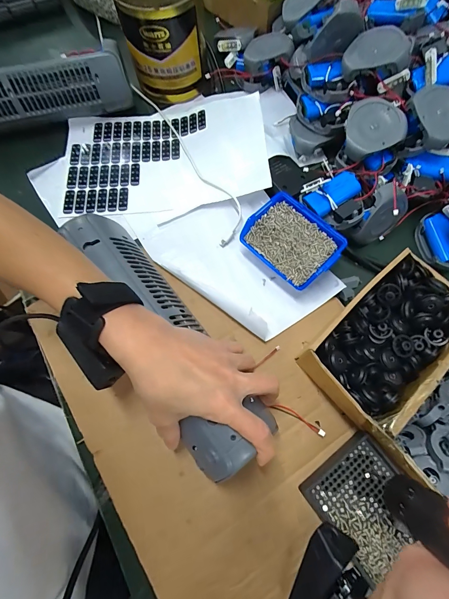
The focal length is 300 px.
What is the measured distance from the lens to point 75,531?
290 mm

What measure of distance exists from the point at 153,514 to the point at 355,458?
211mm

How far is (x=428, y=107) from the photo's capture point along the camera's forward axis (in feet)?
1.197

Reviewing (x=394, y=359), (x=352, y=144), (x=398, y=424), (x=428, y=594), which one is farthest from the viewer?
(x=352, y=144)

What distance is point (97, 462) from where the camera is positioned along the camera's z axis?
1.060ft

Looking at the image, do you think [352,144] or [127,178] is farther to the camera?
[127,178]

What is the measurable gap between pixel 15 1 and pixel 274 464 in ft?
2.559

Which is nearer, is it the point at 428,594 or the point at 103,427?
the point at 428,594

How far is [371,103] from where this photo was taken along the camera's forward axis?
1.240 feet

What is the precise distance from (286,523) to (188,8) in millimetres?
609

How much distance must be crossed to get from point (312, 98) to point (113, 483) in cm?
53.6

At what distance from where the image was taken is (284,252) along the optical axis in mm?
363

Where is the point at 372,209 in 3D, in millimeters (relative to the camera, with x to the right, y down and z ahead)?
(181, -109, 356)

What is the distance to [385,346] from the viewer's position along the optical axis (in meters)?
0.316

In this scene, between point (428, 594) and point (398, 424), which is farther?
point (398, 424)

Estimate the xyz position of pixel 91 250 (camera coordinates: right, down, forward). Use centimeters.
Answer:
(-13.6, -5.0, 32.4)

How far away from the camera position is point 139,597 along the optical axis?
0.282m

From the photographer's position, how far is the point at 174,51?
42.0cm

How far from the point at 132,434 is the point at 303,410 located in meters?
0.188

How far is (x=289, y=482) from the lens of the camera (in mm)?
308

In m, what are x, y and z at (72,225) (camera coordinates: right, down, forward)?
(-0.159, -0.078, 0.334)

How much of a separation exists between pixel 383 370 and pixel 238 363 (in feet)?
0.513

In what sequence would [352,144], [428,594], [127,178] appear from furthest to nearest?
[127,178] > [352,144] > [428,594]
